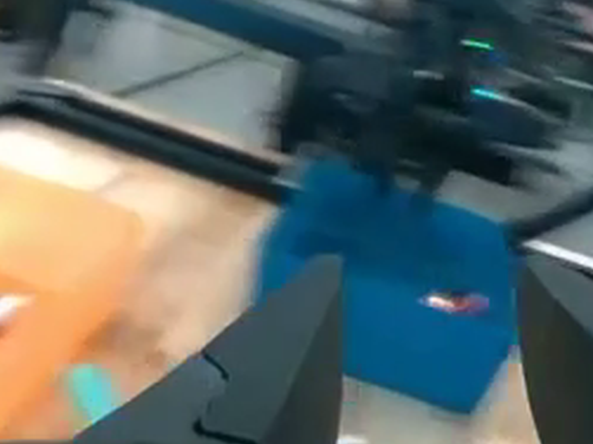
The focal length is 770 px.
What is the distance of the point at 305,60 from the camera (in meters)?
1.105

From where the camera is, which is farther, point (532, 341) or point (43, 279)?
point (43, 279)

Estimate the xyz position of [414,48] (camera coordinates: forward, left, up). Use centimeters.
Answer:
(52.1, -8.3, 12.1)

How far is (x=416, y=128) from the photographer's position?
1.914 ft

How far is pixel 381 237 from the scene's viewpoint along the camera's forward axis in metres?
0.735

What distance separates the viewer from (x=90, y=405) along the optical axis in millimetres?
378

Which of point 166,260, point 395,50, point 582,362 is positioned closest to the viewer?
point 582,362

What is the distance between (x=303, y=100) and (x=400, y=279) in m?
0.462

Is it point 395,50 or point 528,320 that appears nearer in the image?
point 528,320

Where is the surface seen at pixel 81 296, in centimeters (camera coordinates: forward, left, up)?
(43.5, 11.6, -4.0)

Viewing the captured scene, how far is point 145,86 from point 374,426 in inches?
127.06

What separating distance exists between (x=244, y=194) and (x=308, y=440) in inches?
27.52

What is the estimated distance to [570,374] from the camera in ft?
0.278

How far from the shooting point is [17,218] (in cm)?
50.1

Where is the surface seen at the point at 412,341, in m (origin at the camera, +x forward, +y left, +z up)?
(0.498, -0.076, -0.076)

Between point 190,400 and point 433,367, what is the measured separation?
0.452 m

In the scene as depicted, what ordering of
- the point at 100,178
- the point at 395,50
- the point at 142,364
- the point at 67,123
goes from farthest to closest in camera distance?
the point at 67,123 → the point at 100,178 → the point at 395,50 → the point at 142,364

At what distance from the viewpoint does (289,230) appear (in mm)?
636

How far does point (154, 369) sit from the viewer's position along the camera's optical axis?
0.464 meters

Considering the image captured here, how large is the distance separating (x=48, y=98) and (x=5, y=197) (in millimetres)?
366

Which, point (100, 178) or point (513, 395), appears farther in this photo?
point (100, 178)

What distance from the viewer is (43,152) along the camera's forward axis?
73.1 cm

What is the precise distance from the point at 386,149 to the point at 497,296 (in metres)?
0.146
